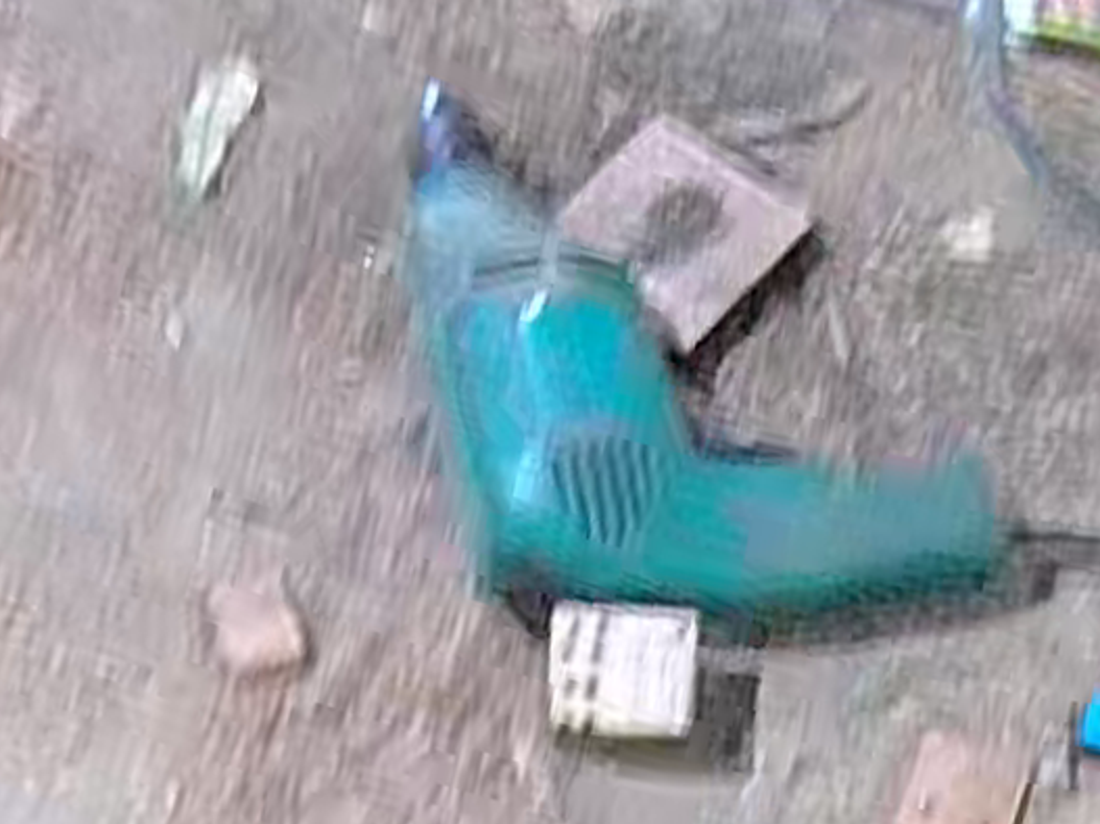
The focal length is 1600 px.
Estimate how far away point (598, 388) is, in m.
0.539
